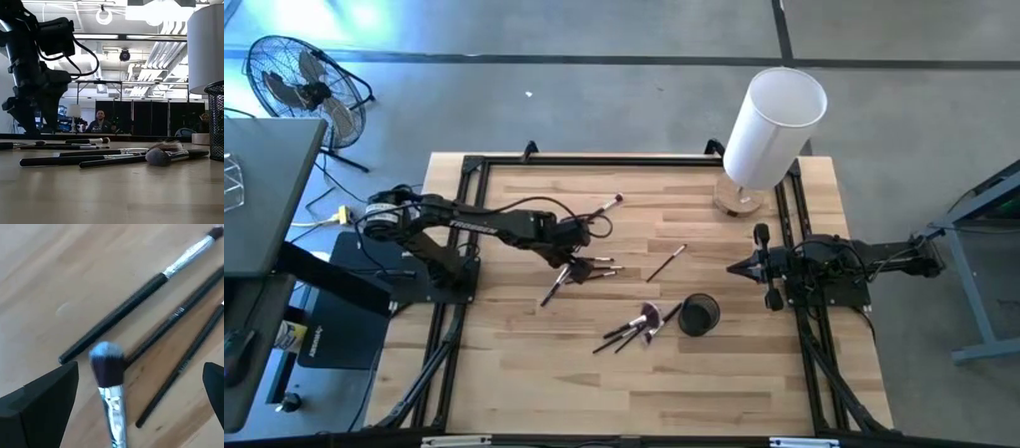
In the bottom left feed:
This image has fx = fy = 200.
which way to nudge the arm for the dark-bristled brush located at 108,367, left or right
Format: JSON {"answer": "left"}
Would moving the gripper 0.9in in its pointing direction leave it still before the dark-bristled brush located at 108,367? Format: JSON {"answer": false}
